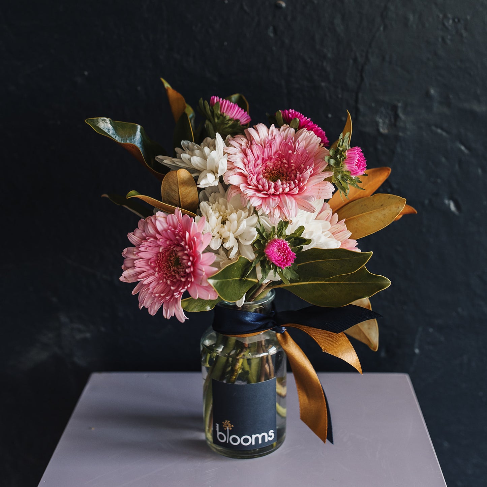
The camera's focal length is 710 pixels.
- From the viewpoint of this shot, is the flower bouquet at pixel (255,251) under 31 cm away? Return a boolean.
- False
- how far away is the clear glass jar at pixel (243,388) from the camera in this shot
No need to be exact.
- 62 cm
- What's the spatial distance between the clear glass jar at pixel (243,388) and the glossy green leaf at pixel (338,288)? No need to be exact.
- 12 cm
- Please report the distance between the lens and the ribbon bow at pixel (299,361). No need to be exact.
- 64 cm
